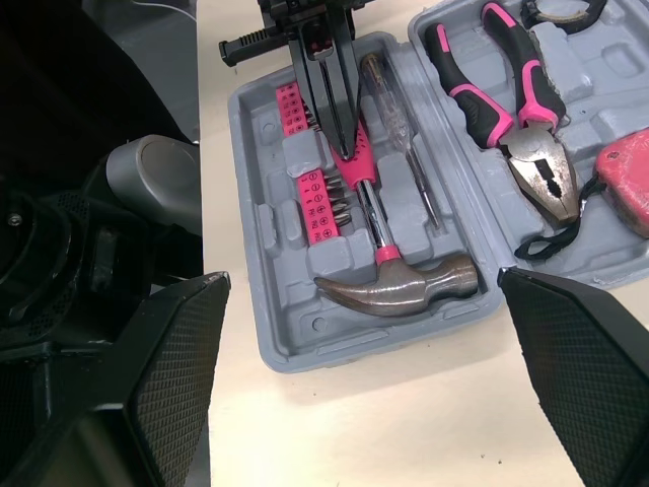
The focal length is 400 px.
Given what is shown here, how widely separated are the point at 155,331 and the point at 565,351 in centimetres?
7.3

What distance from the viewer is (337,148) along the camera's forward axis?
0.223m

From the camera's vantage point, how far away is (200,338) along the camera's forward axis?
0.259ft

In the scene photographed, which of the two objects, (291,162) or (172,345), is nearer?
(172,345)

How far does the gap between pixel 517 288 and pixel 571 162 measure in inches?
5.43

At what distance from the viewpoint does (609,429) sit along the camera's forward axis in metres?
0.063

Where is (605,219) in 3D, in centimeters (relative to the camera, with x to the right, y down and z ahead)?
(13.3, -1.2, 18.5)

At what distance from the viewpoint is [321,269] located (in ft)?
0.680

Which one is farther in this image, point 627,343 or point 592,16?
point 592,16

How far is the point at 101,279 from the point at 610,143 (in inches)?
12.11

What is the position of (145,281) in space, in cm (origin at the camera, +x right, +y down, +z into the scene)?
(-13.8, 2.9, 30.7)

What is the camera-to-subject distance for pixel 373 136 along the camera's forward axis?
0.239m

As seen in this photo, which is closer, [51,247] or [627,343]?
[627,343]

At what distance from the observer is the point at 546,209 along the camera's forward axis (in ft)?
0.622

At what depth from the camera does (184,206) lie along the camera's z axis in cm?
38.4

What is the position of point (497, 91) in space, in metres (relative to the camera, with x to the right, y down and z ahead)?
(0.099, -0.088, 0.227)

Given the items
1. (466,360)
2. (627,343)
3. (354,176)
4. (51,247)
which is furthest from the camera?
(51,247)

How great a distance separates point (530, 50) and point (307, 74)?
127 millimetres

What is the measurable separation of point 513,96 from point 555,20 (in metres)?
0.055

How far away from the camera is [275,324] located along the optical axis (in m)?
0.206

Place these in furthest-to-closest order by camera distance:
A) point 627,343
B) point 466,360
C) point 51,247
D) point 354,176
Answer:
point 51,247
point 354,176
point 466,360
point 627,343

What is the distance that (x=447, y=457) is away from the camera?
0.170 meters

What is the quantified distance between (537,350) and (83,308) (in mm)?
262
